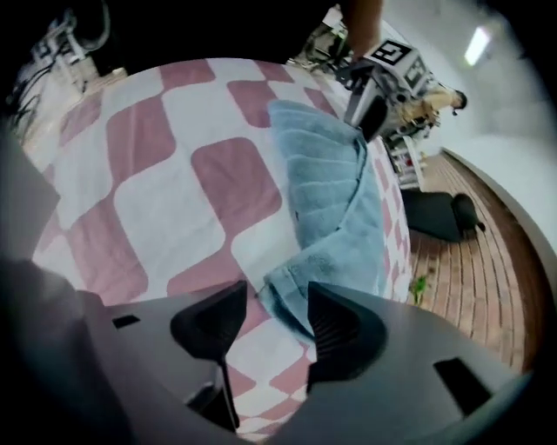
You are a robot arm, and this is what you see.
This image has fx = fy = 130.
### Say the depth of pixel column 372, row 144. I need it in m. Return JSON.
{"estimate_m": 0.315}

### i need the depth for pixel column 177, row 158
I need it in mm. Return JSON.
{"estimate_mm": 84}

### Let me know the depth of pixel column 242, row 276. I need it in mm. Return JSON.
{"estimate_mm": 108}

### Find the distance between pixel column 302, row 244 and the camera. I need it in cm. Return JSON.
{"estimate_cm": 14.5}

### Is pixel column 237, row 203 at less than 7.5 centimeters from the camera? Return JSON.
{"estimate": false}

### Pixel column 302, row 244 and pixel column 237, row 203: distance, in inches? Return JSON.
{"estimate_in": 3.3}

